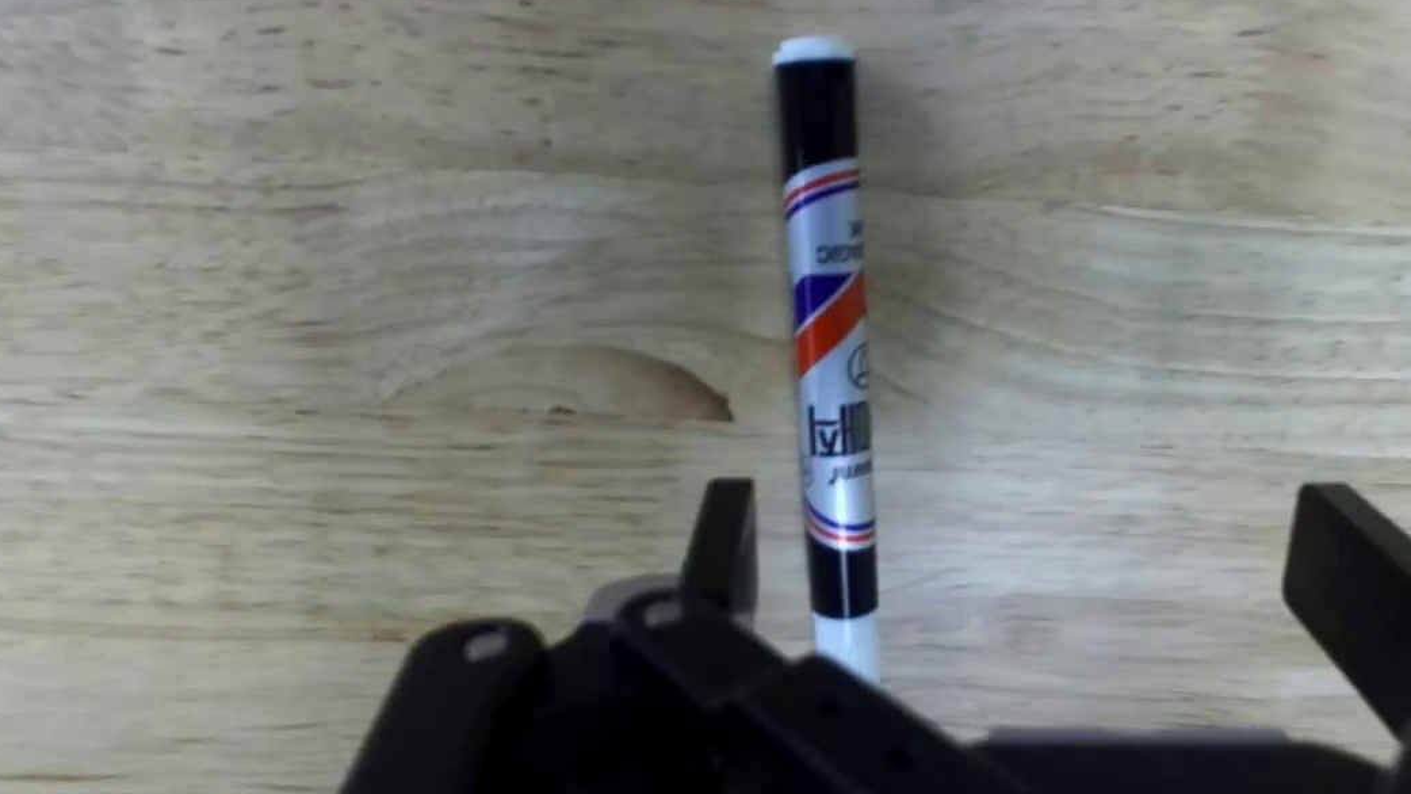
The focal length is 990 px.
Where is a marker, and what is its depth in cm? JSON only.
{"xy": [830, 339], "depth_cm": 19.6}
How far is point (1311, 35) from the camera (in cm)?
19.8
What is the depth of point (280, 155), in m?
0.21
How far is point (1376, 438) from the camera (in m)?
0.22
